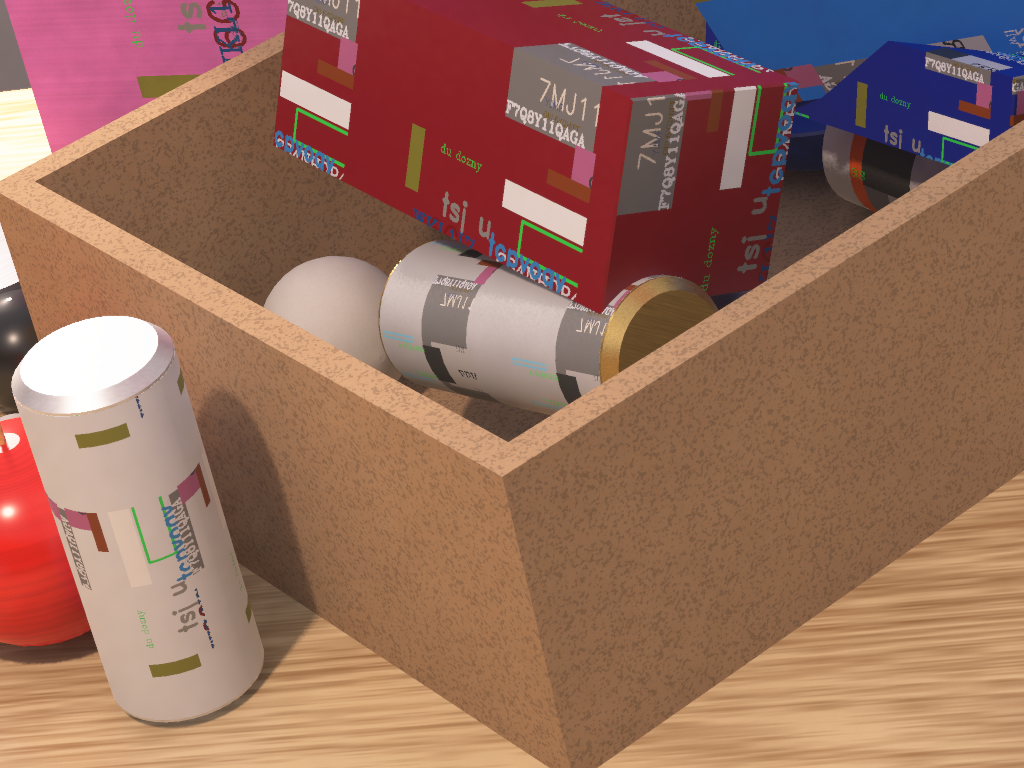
- the can at (520, 328) camera depth: 1.050 metres
- the spot at pixel (856, 169) vs the box at (546, 135) farther: the spot at pixel (856, 169)
- est. distance the can at (520, 328) to the box at (546, 135): 0.066 metres
- the spot at pixel (792, 497) depth estimate: 1.016 metres
- measured depth of the spot at pixel (718, 521): 0.998 metres
- the spot at pixel (343, 675) distance to camera: 1.065 metres
- distance from camera to the spot at pixel (620, 343): 1.015 metres
- Euclidean distance the spot at pixel (718, 521) to the spot at pixel (343, 675): 0.149 metres
